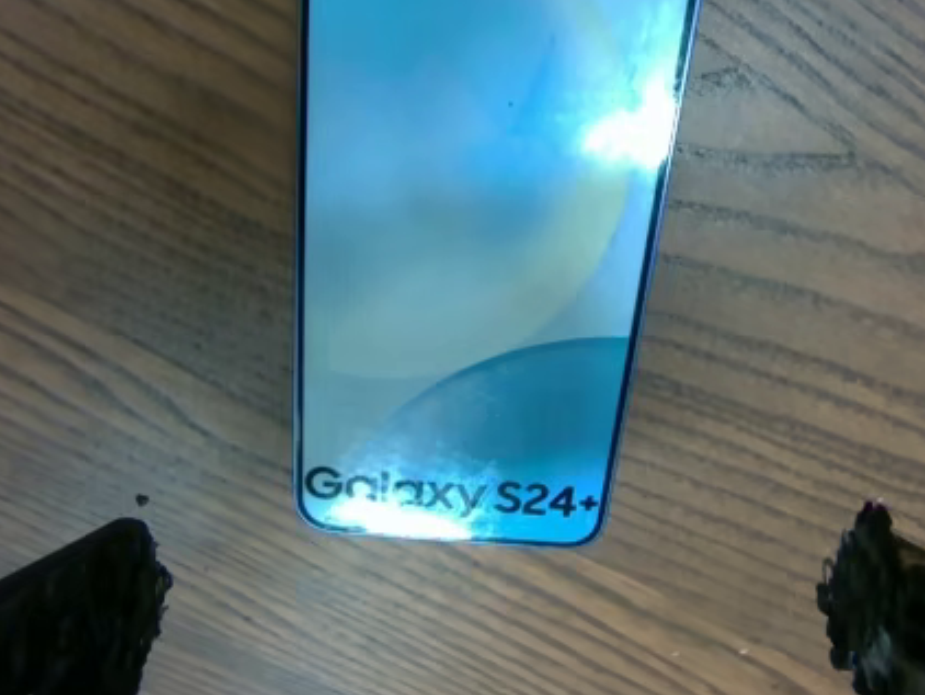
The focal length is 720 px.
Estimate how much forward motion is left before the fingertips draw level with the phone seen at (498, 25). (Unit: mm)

74 mm.

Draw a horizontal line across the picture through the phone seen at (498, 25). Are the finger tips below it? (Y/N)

Y.

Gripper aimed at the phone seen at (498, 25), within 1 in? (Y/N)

N.

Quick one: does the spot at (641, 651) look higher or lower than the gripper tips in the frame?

Lower.

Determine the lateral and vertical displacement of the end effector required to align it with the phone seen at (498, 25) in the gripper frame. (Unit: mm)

Left by 1 mm, then up by 61 mm.

